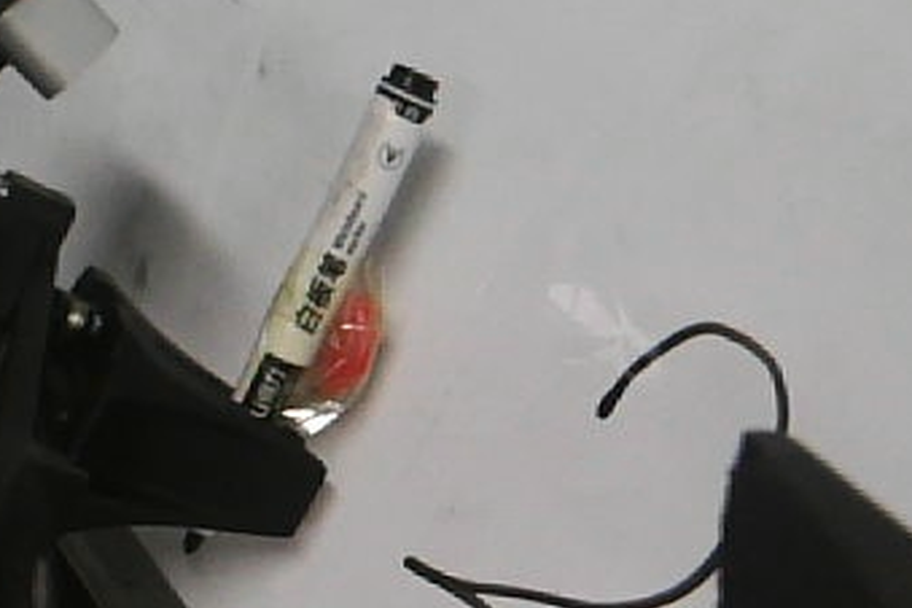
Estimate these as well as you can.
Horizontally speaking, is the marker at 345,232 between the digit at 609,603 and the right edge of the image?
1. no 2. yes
1.
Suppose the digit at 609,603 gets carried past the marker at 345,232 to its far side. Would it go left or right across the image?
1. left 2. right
1.
